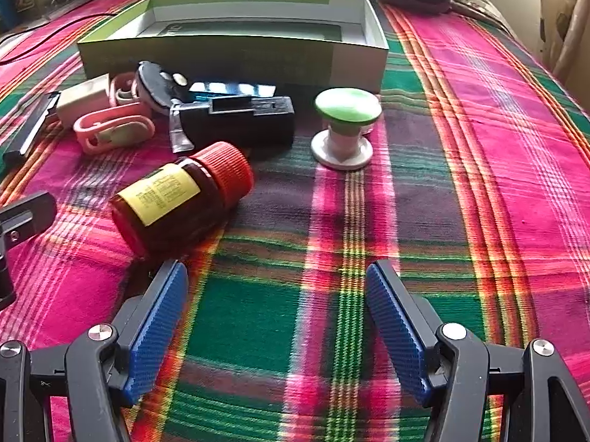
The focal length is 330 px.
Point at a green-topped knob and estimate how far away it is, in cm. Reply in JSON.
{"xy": [345, 127], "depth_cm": 15.6}
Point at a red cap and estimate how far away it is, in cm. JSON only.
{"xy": [225, 173], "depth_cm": 13.2}
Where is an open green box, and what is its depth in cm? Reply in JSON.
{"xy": [233, 51], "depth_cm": 21.7}
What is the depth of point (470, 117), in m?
0.21
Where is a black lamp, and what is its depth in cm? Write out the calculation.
Location: (237, 121)
Opposite edges: (169, 123), (294, 124)
Apparent size = √((294 - 169)² + (124 - 123)²) = 125 px
Real size ≈ 6.7 cm
Distance from the camera = focal length · real size / apparent size = 330 · 6.7 / 125 = 17.7 cm
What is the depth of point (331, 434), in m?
0.08
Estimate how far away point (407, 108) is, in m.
0.21
